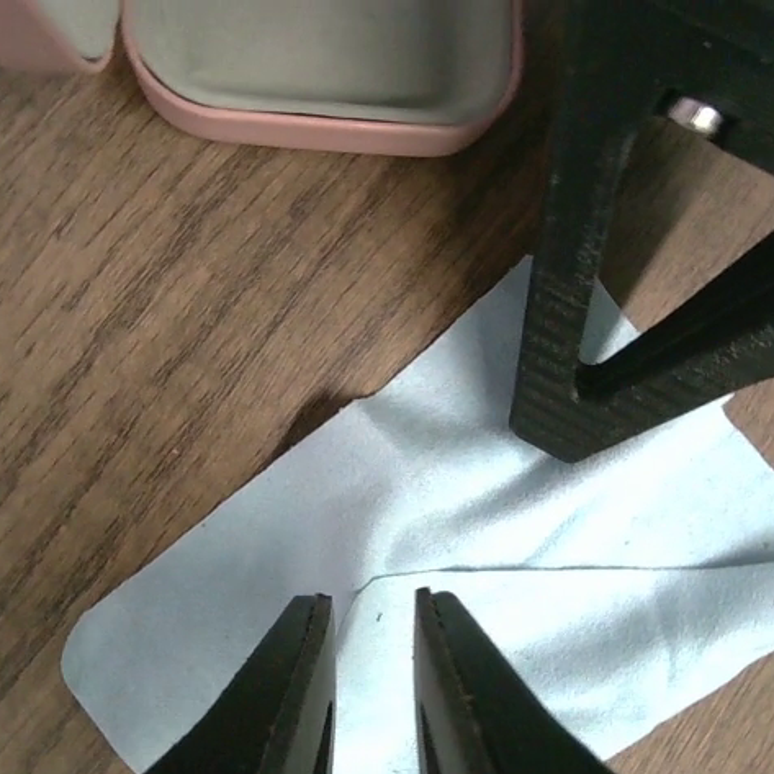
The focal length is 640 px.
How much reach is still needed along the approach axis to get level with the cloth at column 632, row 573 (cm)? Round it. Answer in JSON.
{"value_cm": 3}
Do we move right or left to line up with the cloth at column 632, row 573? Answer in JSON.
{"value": "right"}
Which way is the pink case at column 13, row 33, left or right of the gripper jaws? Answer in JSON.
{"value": "left"}
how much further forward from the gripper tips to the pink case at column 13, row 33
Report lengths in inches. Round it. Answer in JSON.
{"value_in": 1}
